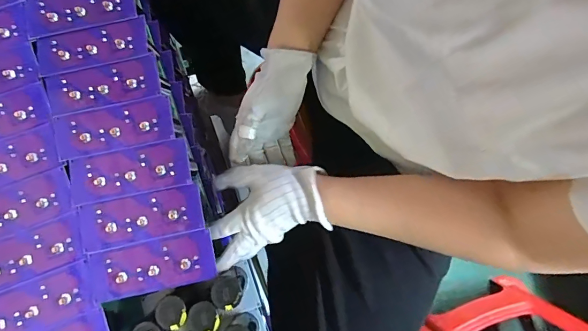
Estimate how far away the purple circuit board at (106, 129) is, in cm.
42.9
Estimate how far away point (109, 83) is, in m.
0.429
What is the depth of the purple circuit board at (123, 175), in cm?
42.0
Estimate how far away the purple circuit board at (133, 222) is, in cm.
41.3
